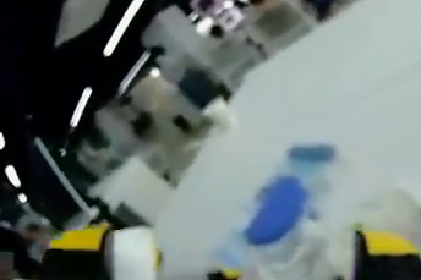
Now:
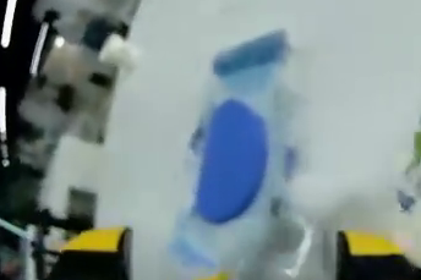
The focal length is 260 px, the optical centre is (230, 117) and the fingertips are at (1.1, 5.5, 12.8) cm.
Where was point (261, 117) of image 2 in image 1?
[306, 192]
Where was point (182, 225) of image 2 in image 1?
[230, 241]
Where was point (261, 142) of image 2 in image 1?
[300, 205]
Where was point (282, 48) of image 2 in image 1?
[332, 155]
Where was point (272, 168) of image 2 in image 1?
[302, 221]
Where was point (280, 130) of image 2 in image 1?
[314, 201]
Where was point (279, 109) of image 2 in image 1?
[318, 190]
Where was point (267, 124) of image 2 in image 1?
[308, 196]
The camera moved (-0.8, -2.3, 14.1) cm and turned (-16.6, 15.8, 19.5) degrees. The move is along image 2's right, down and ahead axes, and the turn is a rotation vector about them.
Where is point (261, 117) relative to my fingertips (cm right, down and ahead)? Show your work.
Same point in image 1: (306, 192)
Lens distortion: too large to triangulate
Depth ≈ 20.4 cm
Right of the camera = (x - centre x) * depth / focal length = (261 - 230) * 20.4 / 260 = 2.4 cm
Down from the camera = (y - centre y) * depth / focal length = (117 - 117) * 20.4 / 260 = 0.0 cm
Offset = (right, down, depth) - fingertips = (2.4, 0.0, 20.4) - (1.1, 5.5, 12.8) = (1.3, -5.5, 7.6) cm
Is that point where the fingertips would close? no
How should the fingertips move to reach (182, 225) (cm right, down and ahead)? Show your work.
Same point in image 1: (230, 241)
Lens distortion: too large to triangulate
Depth ≈ 24.4 cm
Right of the camera ≈ -4.8 cm
Down from the camera ≈ 11.0 cm
Offset = (right, down, depth) - fingertips = (-4.8, 11.0, 24.4) - (1.1, 5.5, 12.8) = (-5.9, 5.5, 11.6) cm
Is that point where the fingertips would close? no
